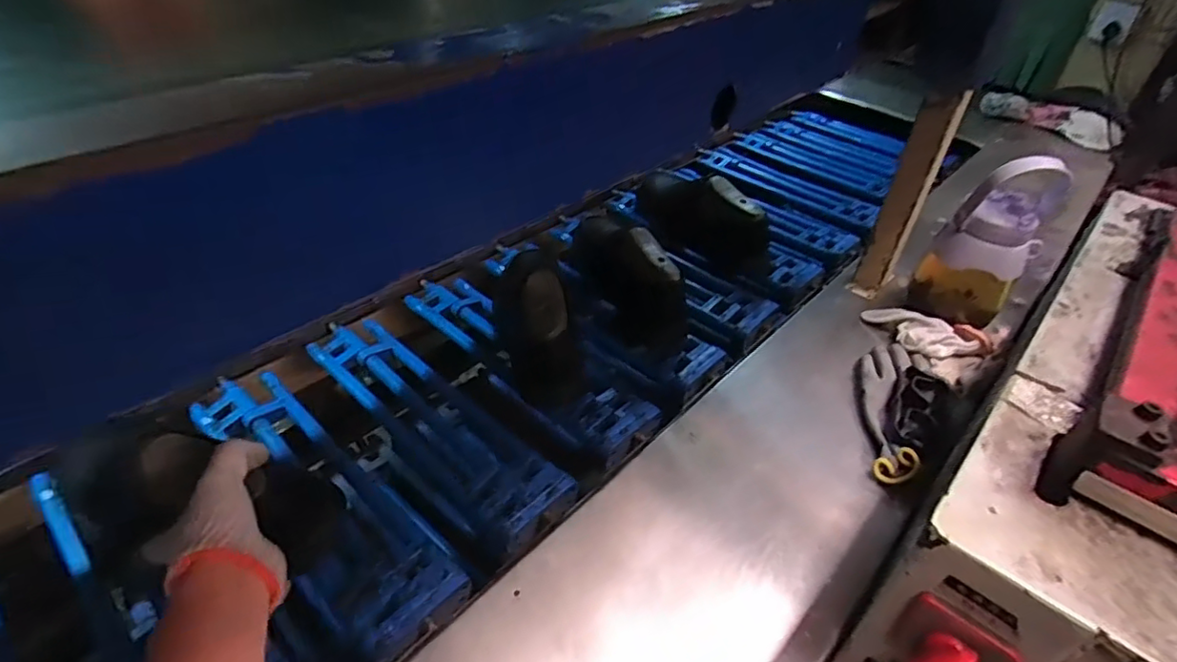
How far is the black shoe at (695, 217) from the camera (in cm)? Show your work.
Edge pixels: (638, 188), (769, 260)
True span across the view ≈ 24.5 cm
Apparent span = √((769 − 638)² + (260 − 188)²) = 149 px
Focal length ≈ 610 px
Distance from the camera = focal length × true span ÷ apparent span = 610 × 24.5 ÷ 149 = 100.3 cm
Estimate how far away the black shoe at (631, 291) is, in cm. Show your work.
Edge pixels: (595, 215), (675, 353)
True span across the view ≈ 22.5 cm
Apparent span = √((675 − 595)² + (353 − 215)²) = 160 px
Distance from the camera = focal length × true span ÷ apparent span = 610 × 22.5 ÷ 160 = 85.8 cm
